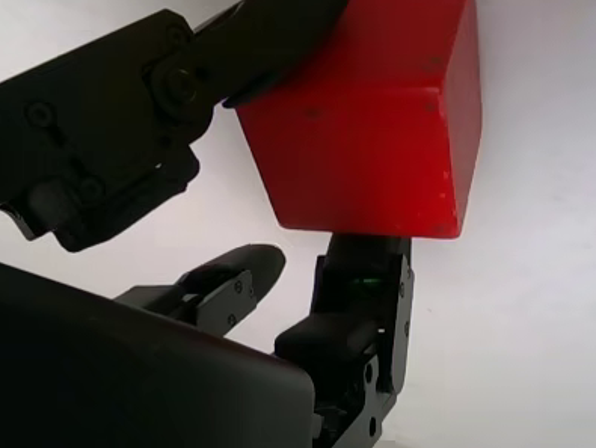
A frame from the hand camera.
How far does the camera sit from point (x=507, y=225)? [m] About 0.242 metres.
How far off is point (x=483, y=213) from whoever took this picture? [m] About 0.238 metres.
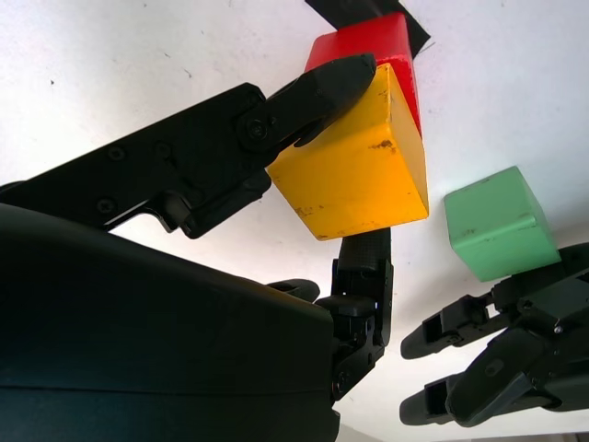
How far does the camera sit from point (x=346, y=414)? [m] About 0.713 metres.
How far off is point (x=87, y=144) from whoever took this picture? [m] About 0.280 metres.
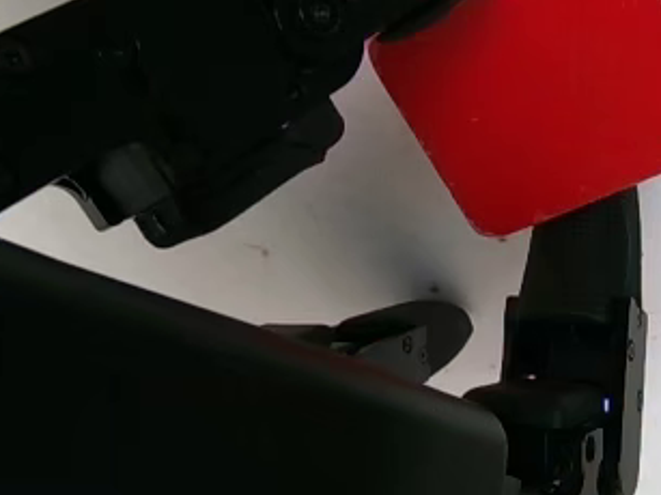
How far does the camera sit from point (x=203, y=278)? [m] About 0.243 metres.
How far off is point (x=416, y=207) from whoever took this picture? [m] About 0.223 metres.
